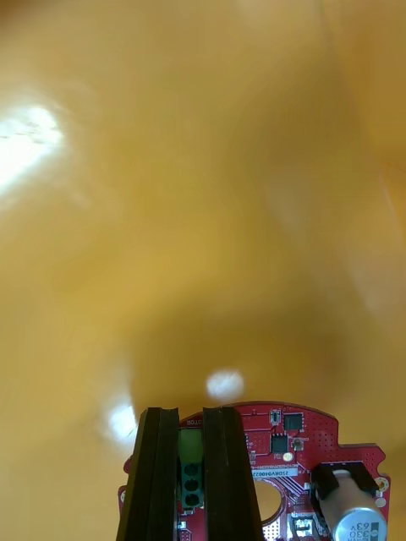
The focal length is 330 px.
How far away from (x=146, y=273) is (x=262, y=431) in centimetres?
6.7

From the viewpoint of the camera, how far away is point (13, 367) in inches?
4.58

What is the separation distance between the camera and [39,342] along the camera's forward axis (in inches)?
4.49

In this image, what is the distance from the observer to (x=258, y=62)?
91 mm

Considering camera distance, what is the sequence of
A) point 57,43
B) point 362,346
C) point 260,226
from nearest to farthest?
point 57,43
point 260,226
point 362,346

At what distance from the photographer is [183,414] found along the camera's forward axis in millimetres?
131

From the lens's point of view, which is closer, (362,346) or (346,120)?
(346,120)

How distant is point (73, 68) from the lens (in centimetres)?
8.7

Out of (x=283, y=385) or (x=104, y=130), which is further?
(x=283, y=385)

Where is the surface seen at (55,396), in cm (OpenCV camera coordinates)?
(-5.2, 5.0, 12.3)

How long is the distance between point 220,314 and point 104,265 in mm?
43

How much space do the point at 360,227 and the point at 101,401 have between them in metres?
0.112

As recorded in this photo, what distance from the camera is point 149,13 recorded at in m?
0.085

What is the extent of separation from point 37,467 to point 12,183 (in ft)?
0.374

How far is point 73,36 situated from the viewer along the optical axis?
8.5 cm

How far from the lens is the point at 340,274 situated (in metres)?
0.117

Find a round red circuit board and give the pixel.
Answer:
[287,451]

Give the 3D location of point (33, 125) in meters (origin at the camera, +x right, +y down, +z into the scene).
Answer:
(-0.044, -0.038, 0.091)
